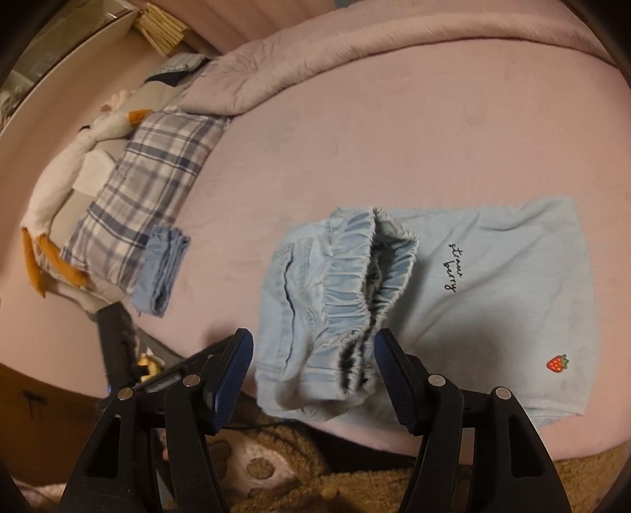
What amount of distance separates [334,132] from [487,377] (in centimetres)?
39.9

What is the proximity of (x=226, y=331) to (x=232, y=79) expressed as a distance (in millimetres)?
903

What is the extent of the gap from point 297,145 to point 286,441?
0.48 m

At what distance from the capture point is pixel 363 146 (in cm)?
31.0

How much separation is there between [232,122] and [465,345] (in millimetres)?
956

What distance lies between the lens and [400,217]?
0.23 metres

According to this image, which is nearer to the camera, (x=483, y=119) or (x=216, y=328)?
(x=483, y=119)

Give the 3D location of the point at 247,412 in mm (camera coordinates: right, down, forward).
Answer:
(-98, 208, 308)

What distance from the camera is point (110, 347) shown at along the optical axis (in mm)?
149

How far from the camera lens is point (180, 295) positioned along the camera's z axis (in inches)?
18.05

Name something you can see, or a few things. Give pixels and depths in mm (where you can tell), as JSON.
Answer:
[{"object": "pants", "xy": [493, 284], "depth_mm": 158}, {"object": "elastic waistband", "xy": [354, 276]}, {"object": "plaid pillow", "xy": [150, 185], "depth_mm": 602}, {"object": "stuffed goose", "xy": [59, 190]}]

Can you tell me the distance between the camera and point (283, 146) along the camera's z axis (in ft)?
1.45

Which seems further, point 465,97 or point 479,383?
point 465,97

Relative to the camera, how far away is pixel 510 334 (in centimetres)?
13.6

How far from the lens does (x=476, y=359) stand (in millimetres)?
146

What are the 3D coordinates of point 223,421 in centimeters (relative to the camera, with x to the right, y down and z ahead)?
(-3.1, 5.0, 6.7)

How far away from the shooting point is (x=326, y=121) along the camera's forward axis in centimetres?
39.4

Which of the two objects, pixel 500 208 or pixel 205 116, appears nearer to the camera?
pixel 500 208
